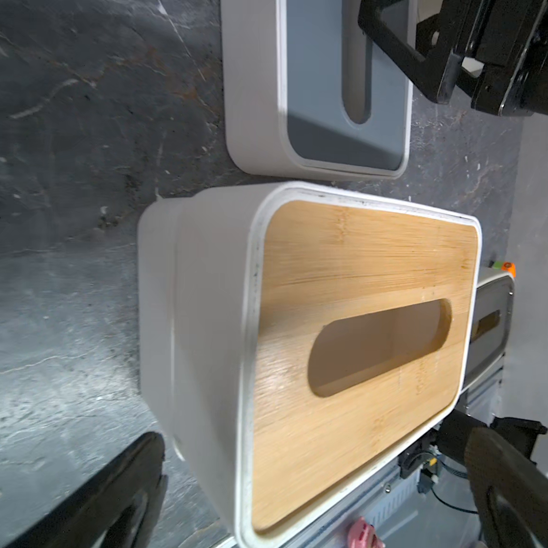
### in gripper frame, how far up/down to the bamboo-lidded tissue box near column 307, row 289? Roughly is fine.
The gripper should go 3 centimeters up.

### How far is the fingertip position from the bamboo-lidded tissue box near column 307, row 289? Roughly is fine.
About 5 centimeters straight-line.

